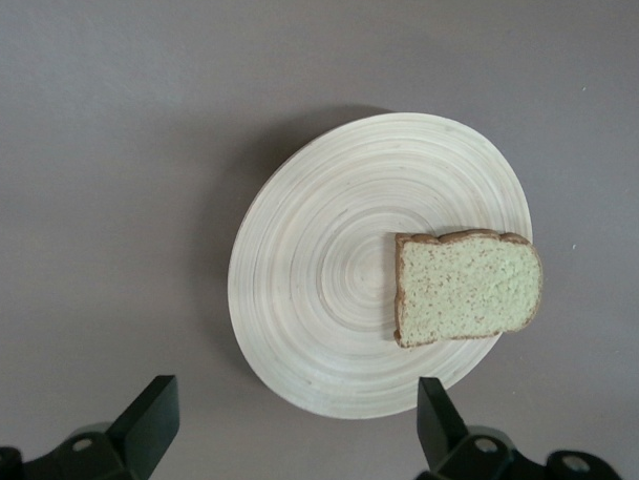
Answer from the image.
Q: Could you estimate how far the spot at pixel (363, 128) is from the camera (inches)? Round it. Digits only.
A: 13
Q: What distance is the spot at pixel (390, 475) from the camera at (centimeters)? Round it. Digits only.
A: 52
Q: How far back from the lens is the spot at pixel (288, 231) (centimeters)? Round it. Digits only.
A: 35
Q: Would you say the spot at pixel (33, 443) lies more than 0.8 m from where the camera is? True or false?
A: false
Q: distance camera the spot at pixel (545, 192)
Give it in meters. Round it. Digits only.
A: 0.45
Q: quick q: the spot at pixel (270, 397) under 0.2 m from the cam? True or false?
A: false
